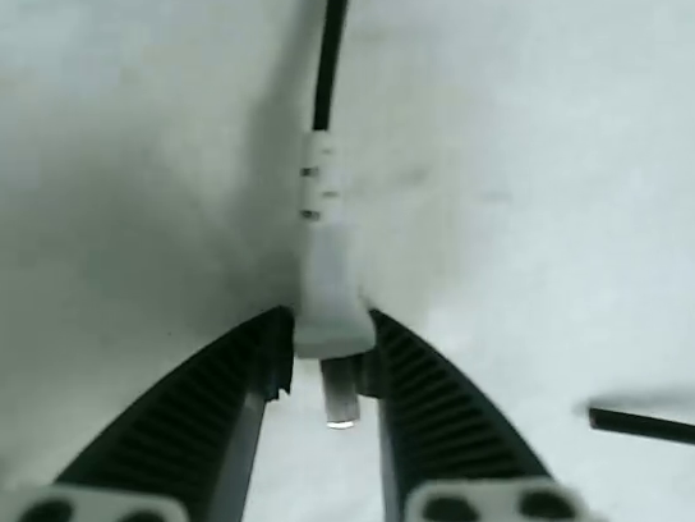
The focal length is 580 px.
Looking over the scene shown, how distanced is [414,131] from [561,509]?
8.0 cm

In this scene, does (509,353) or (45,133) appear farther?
(509,353)

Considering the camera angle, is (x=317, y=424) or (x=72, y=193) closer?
(x=72, y=193)

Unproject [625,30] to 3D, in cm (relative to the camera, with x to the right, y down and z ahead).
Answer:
(6.3, -5.2, 13.3)

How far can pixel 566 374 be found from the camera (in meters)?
0.147

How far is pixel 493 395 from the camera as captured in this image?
0.144 meters

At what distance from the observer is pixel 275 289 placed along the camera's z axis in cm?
12.7

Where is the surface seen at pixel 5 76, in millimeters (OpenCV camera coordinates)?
(-67, -36, 109)

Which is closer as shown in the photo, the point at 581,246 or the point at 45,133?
the point at 45,133

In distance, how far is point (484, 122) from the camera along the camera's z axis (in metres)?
0.131

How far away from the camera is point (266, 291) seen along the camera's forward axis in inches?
5.01

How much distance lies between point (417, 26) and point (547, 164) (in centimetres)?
4.4

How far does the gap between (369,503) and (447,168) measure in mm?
82

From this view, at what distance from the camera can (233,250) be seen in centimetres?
12.5

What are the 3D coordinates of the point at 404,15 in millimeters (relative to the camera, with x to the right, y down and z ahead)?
(12, -52, 123)

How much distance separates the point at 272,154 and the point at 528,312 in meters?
0.071

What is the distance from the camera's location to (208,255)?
0.409ft

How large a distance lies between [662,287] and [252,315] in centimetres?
10.1

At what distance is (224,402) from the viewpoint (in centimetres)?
9.9

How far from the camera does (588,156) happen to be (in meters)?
0.138

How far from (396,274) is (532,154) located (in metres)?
0.041
